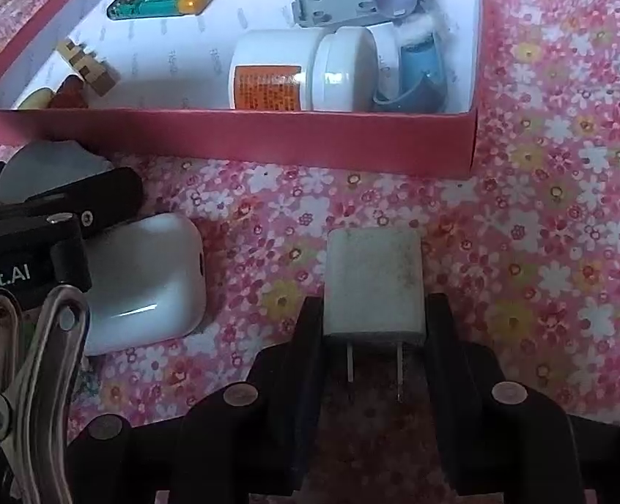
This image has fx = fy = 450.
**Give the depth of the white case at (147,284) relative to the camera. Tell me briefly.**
About 5.2 inches from the camera.

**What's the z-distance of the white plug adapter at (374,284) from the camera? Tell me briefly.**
I'd say 4.3 inches.

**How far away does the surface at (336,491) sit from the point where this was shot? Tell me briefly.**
4.3 inches.

